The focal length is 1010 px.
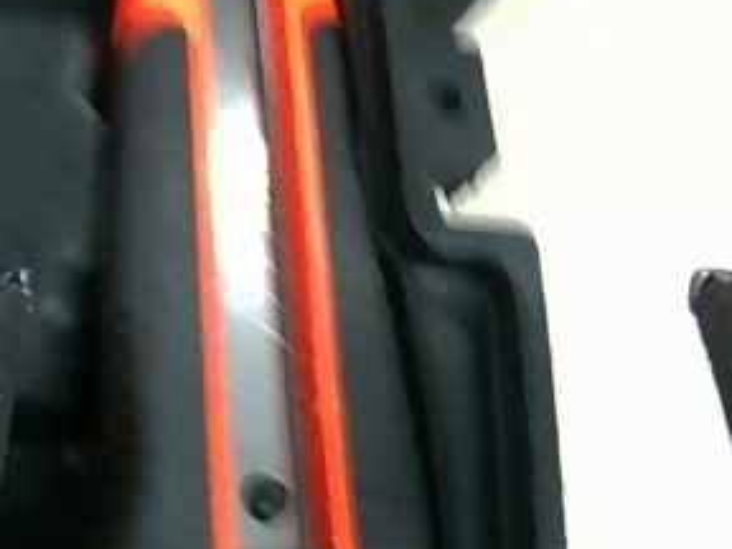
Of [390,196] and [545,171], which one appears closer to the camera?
[390,196]

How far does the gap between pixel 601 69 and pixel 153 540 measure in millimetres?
122

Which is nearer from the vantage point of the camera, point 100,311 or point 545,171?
point 100,311

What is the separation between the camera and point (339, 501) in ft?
0.350

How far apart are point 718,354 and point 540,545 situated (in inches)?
1.12

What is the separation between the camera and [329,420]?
110mm

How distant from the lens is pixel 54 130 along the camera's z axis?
0.390 feet

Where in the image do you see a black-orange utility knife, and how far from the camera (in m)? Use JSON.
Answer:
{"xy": [222, 402], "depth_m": 0.108}

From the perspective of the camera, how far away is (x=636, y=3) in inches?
7.58

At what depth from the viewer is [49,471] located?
0.362 feet

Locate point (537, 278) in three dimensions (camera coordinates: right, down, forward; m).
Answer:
(0.021, 0.000, 0.126)

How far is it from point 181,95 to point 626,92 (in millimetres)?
93

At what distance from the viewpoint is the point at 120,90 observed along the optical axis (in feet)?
0.399

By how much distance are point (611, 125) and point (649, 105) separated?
10 millimetres

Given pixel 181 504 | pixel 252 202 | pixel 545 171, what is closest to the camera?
pixel 181 504

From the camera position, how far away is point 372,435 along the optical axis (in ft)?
0.369

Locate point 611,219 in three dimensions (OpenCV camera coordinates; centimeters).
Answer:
(4.1, -0.9, 17.0)

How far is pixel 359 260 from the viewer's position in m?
0.122
